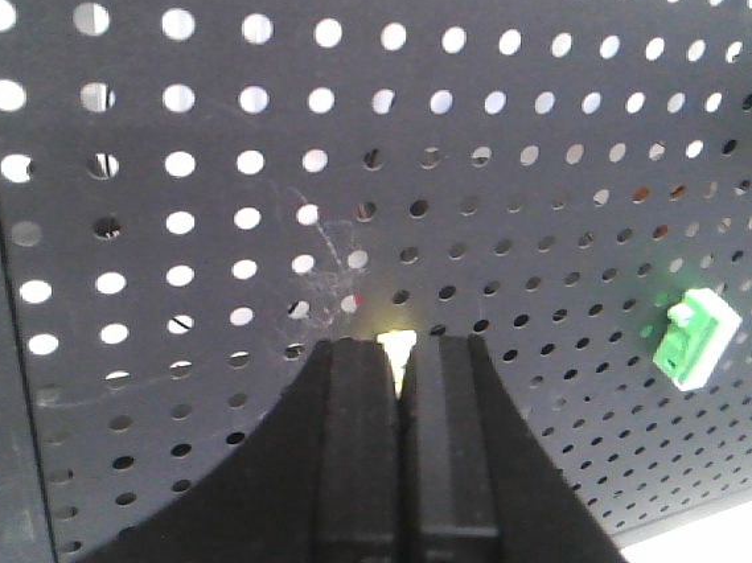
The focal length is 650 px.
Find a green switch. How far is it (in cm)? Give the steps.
Pixel: (702, 328)
Opposite edges: (670, 375), (717, 294)
Size in pixels = sqrt((717 - 670)^2 + (375 - 294)^2) = 94 px
True size ≈ 3.8 cm
Distance = focal length * true size / size in pixels = 650 * 3.8 / 94 = 26.3 cm
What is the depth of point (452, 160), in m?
0.182
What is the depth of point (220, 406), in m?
0.195
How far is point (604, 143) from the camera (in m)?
0.199
